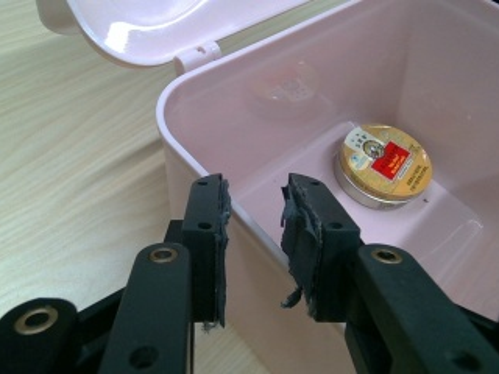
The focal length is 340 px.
Any idea how wide the round tin is? Answer in cm. Answer: 6.7 centimeters
Tell me how far it is between the lid located at column 141, row 30 and the round tin located at column 382, row 167. Answer in cm. Answer: 19.2 centimeters
How much distance separates the camera from the lid located at column 141, row 30? Answer in cm. Answer: 19.6 centimeters
